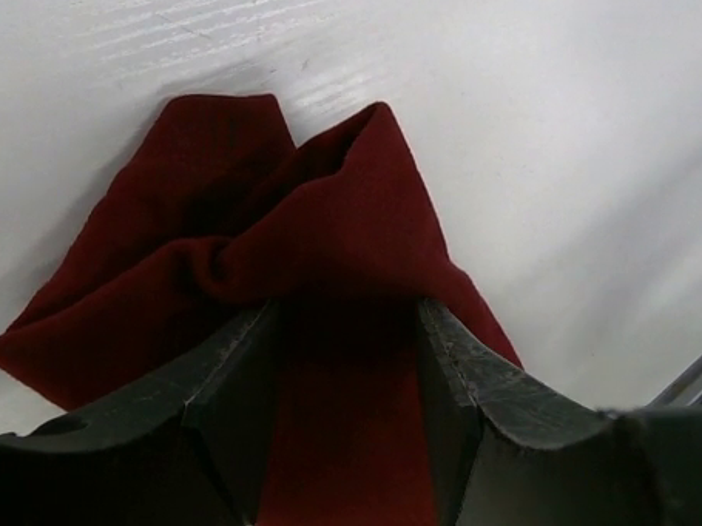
depth to the cloth near <321, 218>:
137 mm.
closer: the spot at pixel <280, 121> or the spot at pixel <317, 199>:
The spot at pixel <317, 199>.
the spot at pixel <414, 369> z distance from camera:
161 mm.
the spot at pixel <346, 133> distance from viewpoint:
156 mm.
